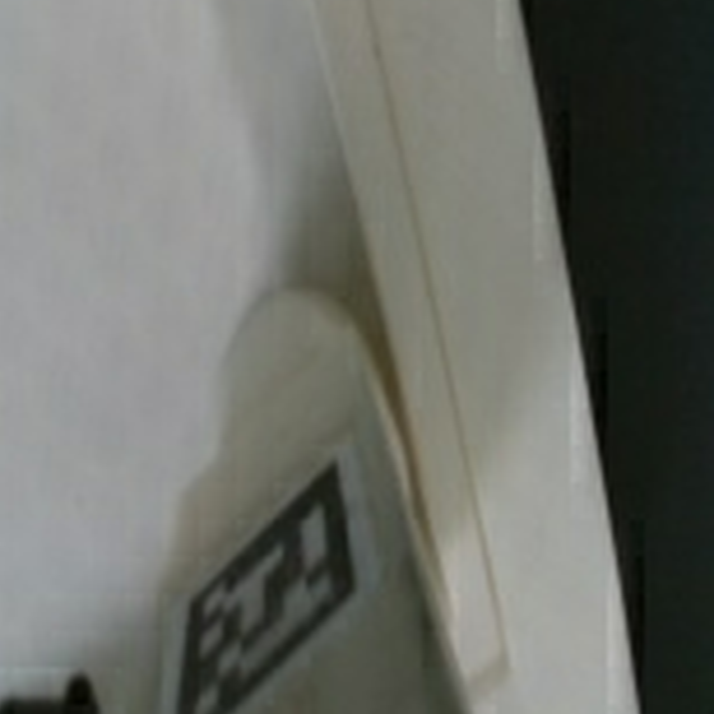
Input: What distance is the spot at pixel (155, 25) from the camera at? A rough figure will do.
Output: 13 cm
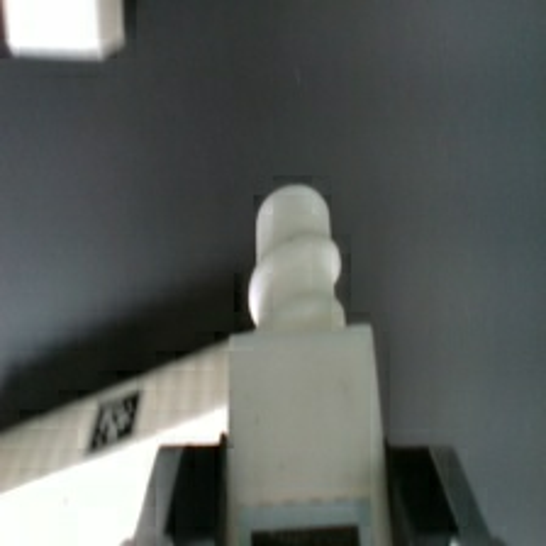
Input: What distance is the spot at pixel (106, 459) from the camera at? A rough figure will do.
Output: 18 cm
